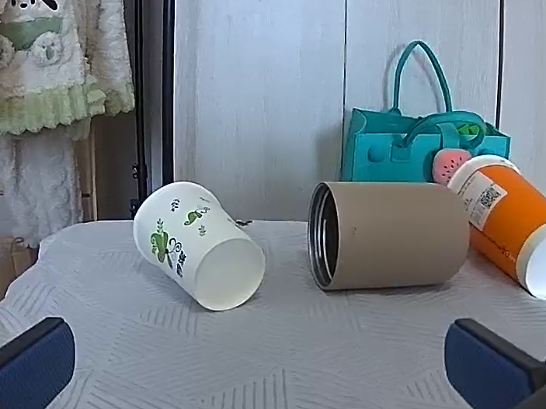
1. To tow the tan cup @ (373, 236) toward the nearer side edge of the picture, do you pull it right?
yes
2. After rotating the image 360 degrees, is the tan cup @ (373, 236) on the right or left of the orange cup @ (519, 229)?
left
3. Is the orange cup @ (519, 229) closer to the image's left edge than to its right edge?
no
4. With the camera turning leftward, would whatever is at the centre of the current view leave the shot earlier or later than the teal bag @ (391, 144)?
later
